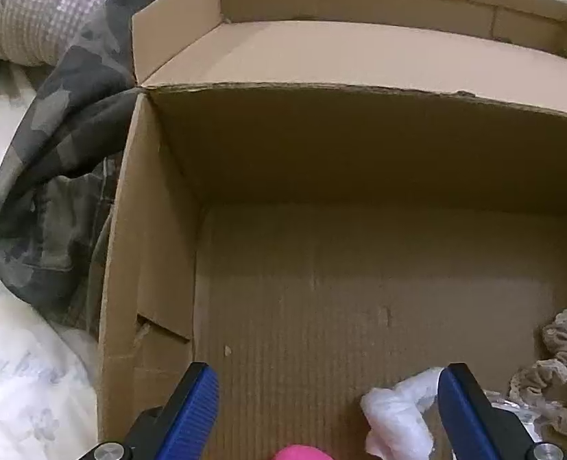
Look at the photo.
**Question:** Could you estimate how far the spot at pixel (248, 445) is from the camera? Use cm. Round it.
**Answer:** 20 centimetres.

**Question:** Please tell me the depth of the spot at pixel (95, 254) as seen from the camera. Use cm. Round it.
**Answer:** 22 centimetres.

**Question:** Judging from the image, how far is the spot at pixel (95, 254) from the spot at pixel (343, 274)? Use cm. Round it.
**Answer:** 14 centimetres.

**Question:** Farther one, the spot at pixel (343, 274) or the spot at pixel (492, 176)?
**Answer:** The spot at pixel (343, 274).

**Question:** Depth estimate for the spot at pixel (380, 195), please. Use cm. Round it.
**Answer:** 23 centimetres.

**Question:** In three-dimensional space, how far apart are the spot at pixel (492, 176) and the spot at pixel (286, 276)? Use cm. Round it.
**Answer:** 12 centimetres.

